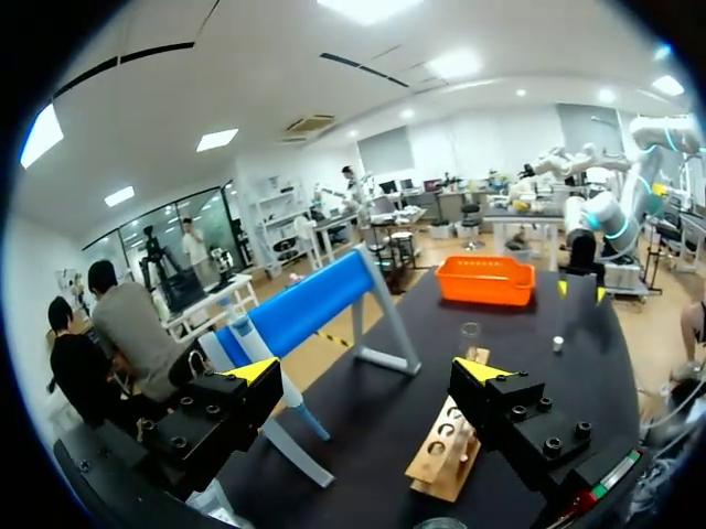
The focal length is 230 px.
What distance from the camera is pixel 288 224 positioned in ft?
15.26

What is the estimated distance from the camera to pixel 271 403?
3.48 inches

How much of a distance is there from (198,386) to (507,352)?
0.53 metres

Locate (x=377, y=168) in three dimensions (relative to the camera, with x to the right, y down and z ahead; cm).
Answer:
(38.1, -296.4, 596.7)

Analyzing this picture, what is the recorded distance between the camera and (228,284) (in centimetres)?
157.2

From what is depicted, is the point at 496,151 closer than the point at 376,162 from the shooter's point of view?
Yes

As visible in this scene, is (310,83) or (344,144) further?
(344,144)

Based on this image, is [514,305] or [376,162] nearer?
[514,305]

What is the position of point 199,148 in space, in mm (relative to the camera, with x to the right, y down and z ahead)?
(-2568, -1991, 2569)

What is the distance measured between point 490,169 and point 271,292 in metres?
4.96

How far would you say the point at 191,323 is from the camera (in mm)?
2338

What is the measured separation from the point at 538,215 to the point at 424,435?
1764mm

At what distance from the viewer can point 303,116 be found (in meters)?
3.13

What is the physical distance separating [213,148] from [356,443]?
438.8 centimetres

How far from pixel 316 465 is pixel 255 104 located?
3370 millimetres

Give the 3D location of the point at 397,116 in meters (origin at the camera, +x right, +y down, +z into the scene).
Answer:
(0.710, -3.366, 4.076)

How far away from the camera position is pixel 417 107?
357.9 cm

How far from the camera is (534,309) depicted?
50.9 cm

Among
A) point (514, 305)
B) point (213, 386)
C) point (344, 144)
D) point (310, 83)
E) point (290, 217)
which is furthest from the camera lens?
point (344, 144)

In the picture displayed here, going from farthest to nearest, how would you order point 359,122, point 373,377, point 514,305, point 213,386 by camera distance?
1. point 359,122
2. point 514,305
3. point 373,377
4. point 213,386

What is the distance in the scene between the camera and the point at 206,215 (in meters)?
4.51

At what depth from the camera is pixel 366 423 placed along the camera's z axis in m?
0.36

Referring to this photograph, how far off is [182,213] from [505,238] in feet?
20.23
